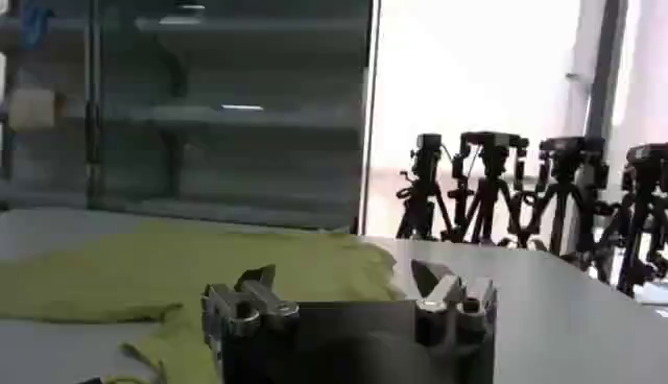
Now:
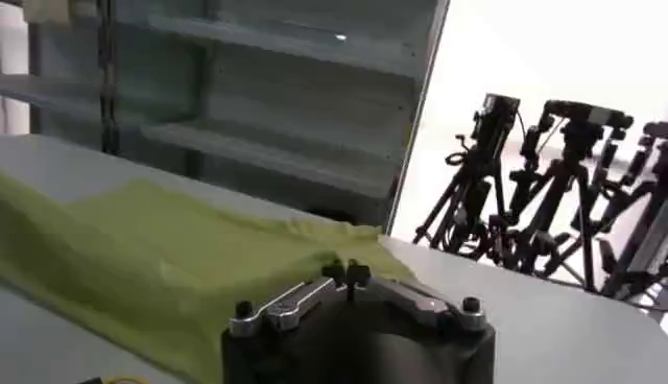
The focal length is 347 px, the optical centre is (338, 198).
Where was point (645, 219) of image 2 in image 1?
[558, 214]
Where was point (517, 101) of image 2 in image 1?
[439, 136]
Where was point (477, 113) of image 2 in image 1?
[412, 151]
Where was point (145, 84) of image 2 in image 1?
[126, 167]
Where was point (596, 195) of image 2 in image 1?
[519, 203]
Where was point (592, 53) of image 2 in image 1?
[489, 98]
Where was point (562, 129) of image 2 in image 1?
[479, 155]
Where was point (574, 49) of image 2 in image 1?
[476, 97]
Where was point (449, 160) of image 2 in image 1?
[399, 194]
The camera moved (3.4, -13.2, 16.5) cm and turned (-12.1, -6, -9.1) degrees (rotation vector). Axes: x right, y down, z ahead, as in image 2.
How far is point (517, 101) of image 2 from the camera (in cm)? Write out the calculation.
In image 1: (439, 136)
Lens distortion: small
Without the rotation = (439, 136) rotated by (12.1, 6, 9.1) degrees = (503, 74)
Disparity in y = 74 - 101 = -27 px
Pixels from centre = 74 - 198 = -124 px
Depth = (focal length * move down - pixels from centre * move ahead) / disparity = (347 * (-13.2) - (-124) * 16.5) / (-27) = (-4580.4 - (-2046)) / (-27) = -2534.4 / (-27) = 93.9 cm
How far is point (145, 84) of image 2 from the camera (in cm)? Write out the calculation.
In image 1: (126, 167)
Lens distortion: small
Without the rotation = (126, 167) rotated by (12.1, 6, 9.1) degrees = (177, 64)
Disparity in x = 177 - 145 = 32 px
Pixels from centre = 177 - 338 = -161 px
Depth = (focal length * move right - pixels from centre * move ahead) / disparity = (347 * 3.4 - (-161) * 16.5) / 32 = (1179.8 - (-2656.5)) / 32 = 3836.3 / 32 = 119.9 cm
